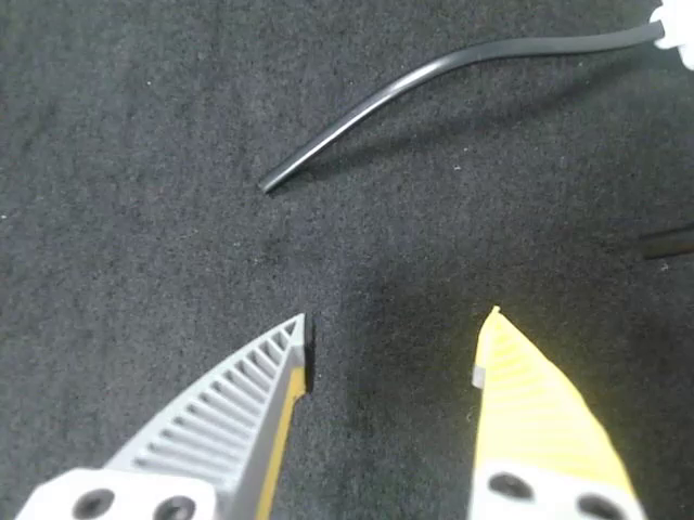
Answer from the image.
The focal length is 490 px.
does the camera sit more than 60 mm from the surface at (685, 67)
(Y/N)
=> Y.
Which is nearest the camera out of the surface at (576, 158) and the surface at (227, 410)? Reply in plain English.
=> Between the surface at (576, 158) and the surface at (227, 410), the lens is nearest to the surface at (227, 410).
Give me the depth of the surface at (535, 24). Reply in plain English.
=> The depth of the surface at (535, 24) is 154 mm.
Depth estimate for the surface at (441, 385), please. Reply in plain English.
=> The camera is separated from the surface at (441, 385) by 149 mm.
